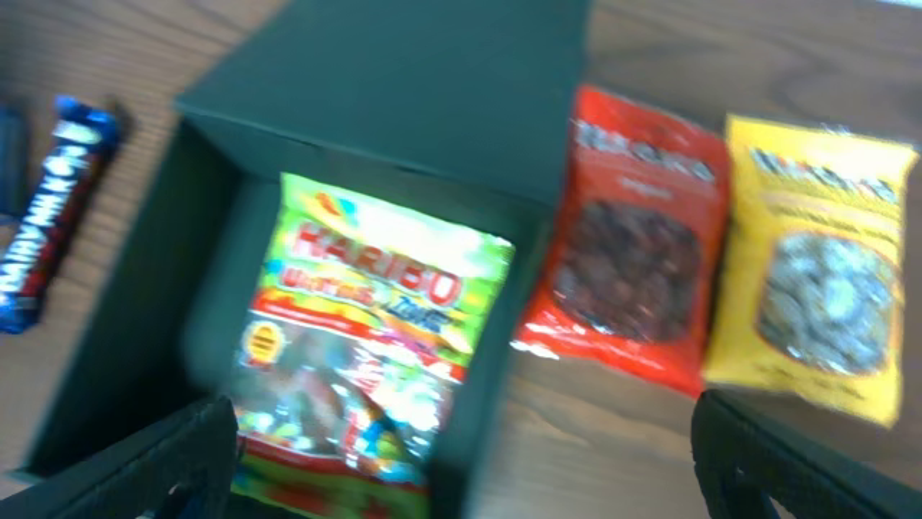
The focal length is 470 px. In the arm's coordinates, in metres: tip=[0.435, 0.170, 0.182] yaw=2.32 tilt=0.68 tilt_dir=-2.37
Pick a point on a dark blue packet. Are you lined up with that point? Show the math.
Dark blue packet: pixel (88, 130)
Spot straight below the gripper: (462, 397)
Error right in the picture ≈ -0.239 m
Error up in the picture ≈ 0.161 m
Picture right, in the arm's axes = (cos(yaw), sin(yaw)) = (cos(2.32), sin(2.32)) = (-0.681, 0.732)
Picture up, in the arm's axes = (-sin(yaw), cos(yaw)) = (-0.732, -0.681)
Move = error right × picture right + error up × picture up = -0.239 × (-0.681, 0.732) + 0.161 × (-0.732, -0.681) = (0.045, -0.285) m
New position = tip + move = (0.435, 0.170) + (0.045, -0.285) = (0.480, -0.115) m
Length of the move = √(0.045² + (-0.285)²) = 0.289 m
Lined up (within 0.02 m)? 0.289 ≥ 0.02, so no
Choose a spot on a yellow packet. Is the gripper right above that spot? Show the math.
Yellow packet: pixel (808, 326)
Spot straight below the gripper: (462, 397)
Error right in the picture ≈ 0.193 m
Error up in the picture ≈ 0.040 m
Picture right, in the arm's axes = (cos(yaw), sin(yaw)) = (cos(2.32), sin(2.32)) = (-0.681, 0.732)
Picture up, in the arm's axes = (-sin(yaw), cos(yaw)) = (-0.732, -0.681)
Move = error right × picture right + error up × picture up = 0.193 × (-0.681, 0.732) + 0.040 × (-0.732, -0.681) = (-0.161, 0.114) m
New position = tip + move = (0.435, 0.170) + (-0.161, 0.114) = (0.274, 0.284) m
Length of the move = √((-0.161)² + 0.114²) = 0.197 m
Lined up (within 0.02 m)? 0.197 ≥ 0.02, so no
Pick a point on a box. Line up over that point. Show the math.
Box: pixel (395, 98)
Spot straight below the gripper: (462, 397)
Error right in the picture ≈ -0.038 m
Error up in the picture ≈ 0.159 m
Picture right, in the arm's axes = (cos(yaw), sin(yaw)) = (cos(2.32), sin(2.32)) = (-0.681, 0.732)
Picture up, in the arm's axes = (-sin(yaw), cos(yaw)) = (-0.732, -0.681)
Move = error right × picture right + error up × picture up = -0.038 × (-0.681, 0.732) + 0.159 × (-0.732, -0.681) = (-0.091, -0.136) m
New position = tip + move = (0.435, 0.170) + (-0.091, -0.136) = (0.344, 0.034) m
Length of the move = √((-0.091)² + (-0.136)²) = 0.164 m
Lined up before moving (within 0.02 m)? 0.164 ≥ 0.02, so no
